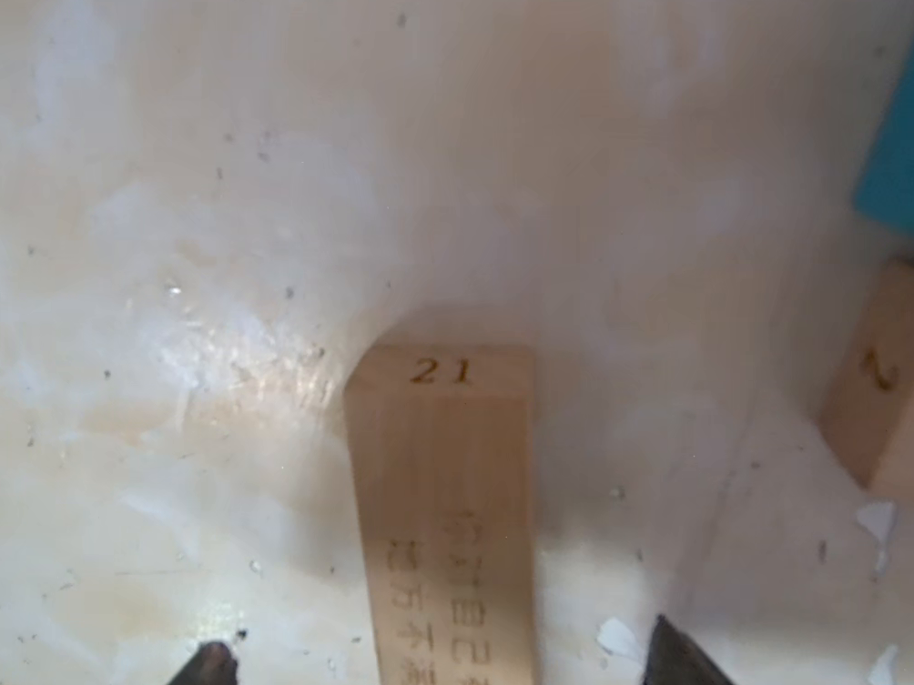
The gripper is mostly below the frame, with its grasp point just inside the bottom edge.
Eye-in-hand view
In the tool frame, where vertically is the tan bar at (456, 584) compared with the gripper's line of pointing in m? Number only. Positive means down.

-0.017

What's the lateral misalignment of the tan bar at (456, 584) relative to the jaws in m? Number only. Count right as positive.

0.001

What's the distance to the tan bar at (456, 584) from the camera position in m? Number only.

0.089

